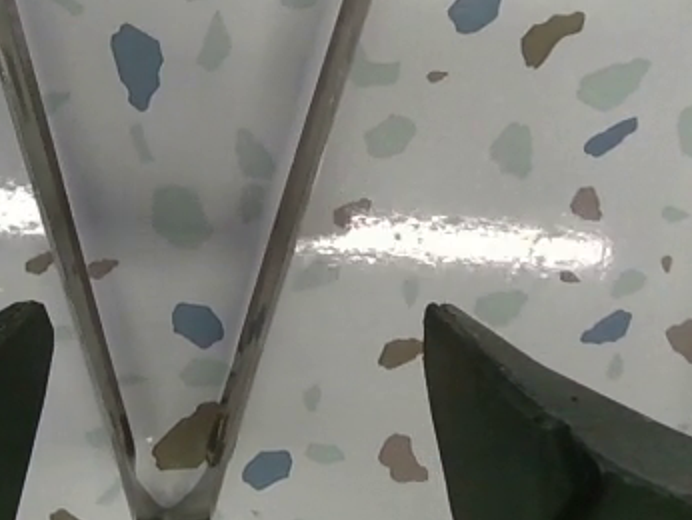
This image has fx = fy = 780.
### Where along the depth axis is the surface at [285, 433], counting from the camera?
9.2 in

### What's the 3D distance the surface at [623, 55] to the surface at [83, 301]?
6.3 in

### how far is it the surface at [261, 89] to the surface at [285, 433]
4.0 in

